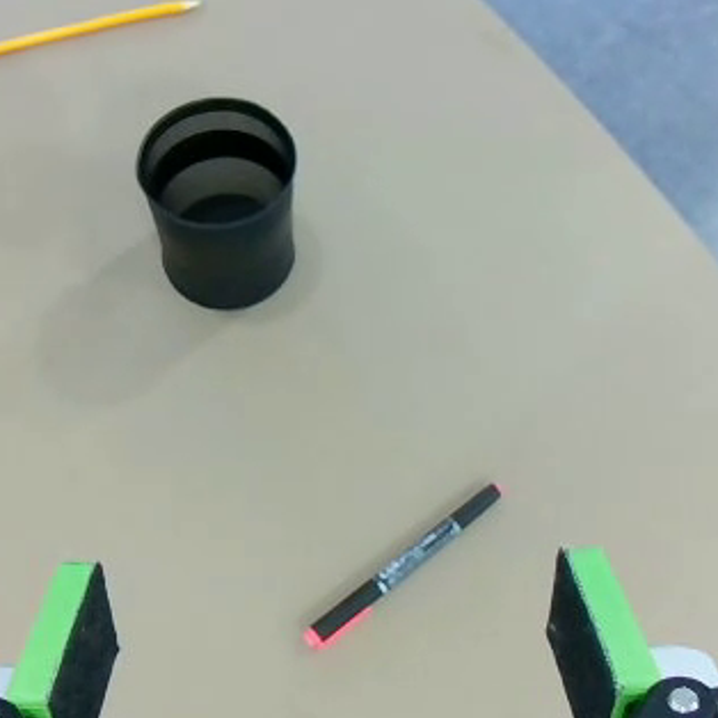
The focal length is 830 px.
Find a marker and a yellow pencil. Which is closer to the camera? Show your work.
Marker: at (355, 607), depth ≈ 42.0 cm
Yellow pencil: at (177, 5), depth ≈ 58.3 cm
Depths: 42.0 < 58.3
Closer: marker
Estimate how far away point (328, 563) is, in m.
0.437
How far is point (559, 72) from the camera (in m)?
1.820
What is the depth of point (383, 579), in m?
0.425
